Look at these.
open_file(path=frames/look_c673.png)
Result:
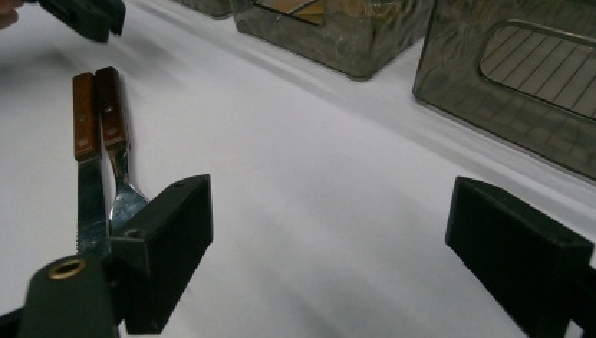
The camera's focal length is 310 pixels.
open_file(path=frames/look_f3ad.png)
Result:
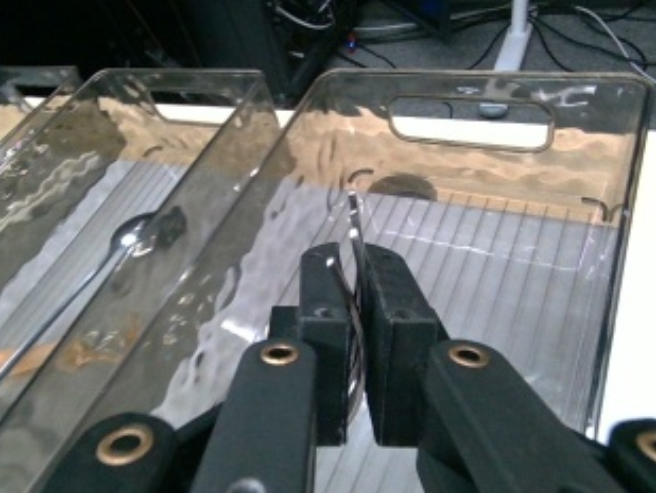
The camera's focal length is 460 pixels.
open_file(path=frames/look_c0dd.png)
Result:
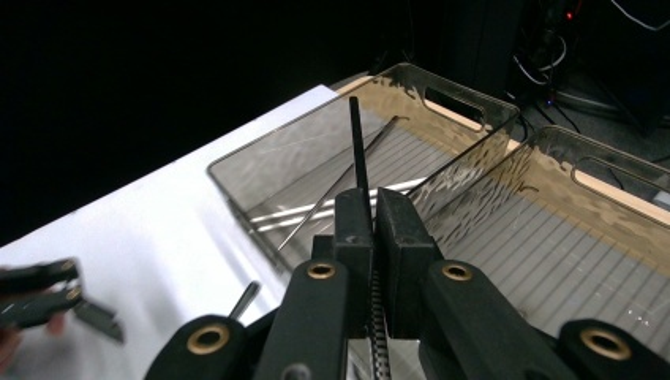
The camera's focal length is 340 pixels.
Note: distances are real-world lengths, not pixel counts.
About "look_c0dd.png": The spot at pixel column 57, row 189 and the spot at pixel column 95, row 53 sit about 35.0 cm from each other.
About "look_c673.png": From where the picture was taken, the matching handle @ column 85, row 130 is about 20.2 cm away.
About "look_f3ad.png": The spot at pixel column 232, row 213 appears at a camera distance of 21.0 cm.
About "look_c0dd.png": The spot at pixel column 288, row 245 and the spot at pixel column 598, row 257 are 27.1 cm apart.
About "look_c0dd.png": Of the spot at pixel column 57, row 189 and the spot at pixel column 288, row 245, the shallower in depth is the spot at pixel column 288, row 245.
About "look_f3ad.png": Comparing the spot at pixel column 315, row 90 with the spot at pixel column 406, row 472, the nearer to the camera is the spot at pixel column 406, row 472.
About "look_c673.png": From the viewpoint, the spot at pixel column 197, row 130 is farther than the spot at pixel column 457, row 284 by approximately 7.9 cm.
